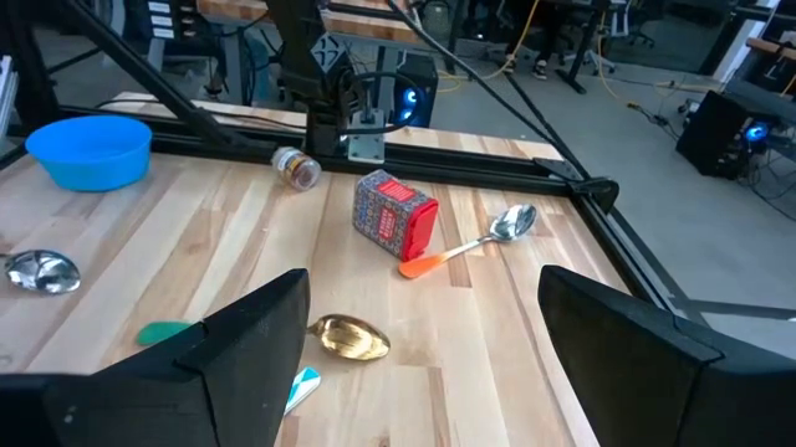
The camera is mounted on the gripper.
What's the real length of the small jar near x=296, y=168, longest dimension in cm? Reply in plain English.
=> In the real world, the longest dimension of the small jar near x=296, y=168 is about 6.4 cm.
width check, the small jar near x=296, y=168 vs 2 cm: is it wider
=> yes
Along the viewing direction, how far away is the orange-handled spoon near x=513, y=224 in cm? Reply in plain English.
=> Along the camera's viewing axis, the orange-handled spoon near x=513, y=224 is 48.4 cm out.
Any idea how far the small jar near x=296, y=168 is from the orange-handled spoon near x=513, y=224 in cm? Reply in plain English.
=> Straight-line distance, the small jar near x=296, y=168 to the orange-handled spoon near x=513, y=224: 27.2 cm.
